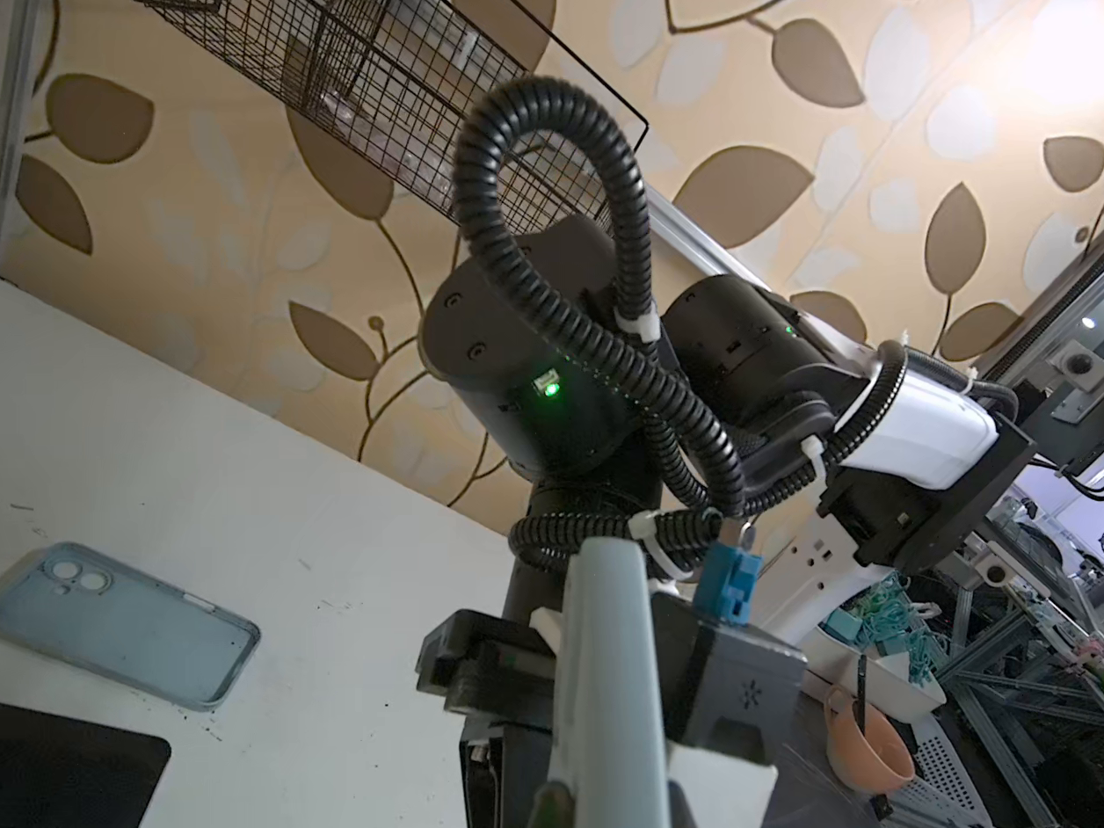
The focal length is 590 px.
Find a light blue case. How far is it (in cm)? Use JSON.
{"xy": [91, 613], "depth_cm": 40.9}
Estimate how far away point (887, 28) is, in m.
0.564
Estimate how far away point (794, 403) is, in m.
0.254
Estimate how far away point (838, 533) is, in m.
0.458
